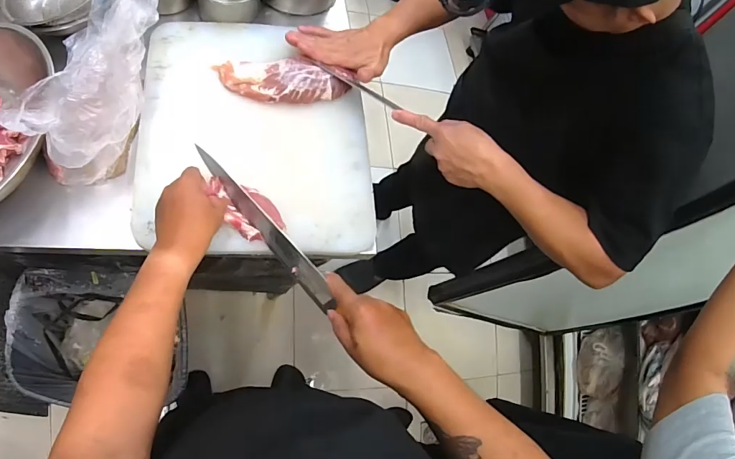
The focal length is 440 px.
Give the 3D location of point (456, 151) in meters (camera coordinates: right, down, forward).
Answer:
(0.124, -0.104, 0.589)

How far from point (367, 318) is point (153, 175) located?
348 millimetres

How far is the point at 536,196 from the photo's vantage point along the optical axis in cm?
55.1

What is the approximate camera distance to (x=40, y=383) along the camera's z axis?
0.724m

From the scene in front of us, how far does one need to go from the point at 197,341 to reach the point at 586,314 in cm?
149.7

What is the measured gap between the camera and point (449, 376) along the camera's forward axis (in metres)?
0.435

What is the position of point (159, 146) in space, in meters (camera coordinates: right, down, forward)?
(-0.290, -0.122, 0.569)

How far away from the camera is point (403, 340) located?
1.516 ft

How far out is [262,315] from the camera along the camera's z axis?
4.528ft

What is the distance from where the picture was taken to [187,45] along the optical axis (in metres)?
0.632

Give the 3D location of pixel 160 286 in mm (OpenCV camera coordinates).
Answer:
(-203, 57, 399)

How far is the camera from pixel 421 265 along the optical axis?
1278mm

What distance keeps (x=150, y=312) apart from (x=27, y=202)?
33.0 centimetres

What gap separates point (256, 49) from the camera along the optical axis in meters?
0.681

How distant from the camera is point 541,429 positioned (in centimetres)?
80.3

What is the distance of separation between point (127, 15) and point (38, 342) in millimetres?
760
